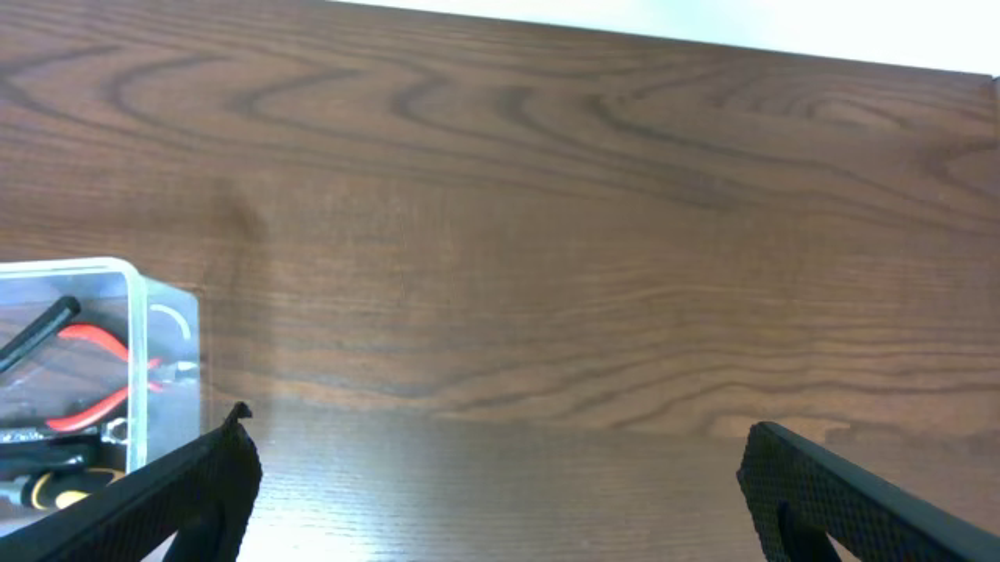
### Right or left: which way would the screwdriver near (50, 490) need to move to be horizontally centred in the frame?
right

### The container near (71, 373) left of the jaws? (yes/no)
Yes

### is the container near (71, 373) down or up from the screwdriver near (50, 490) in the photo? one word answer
up

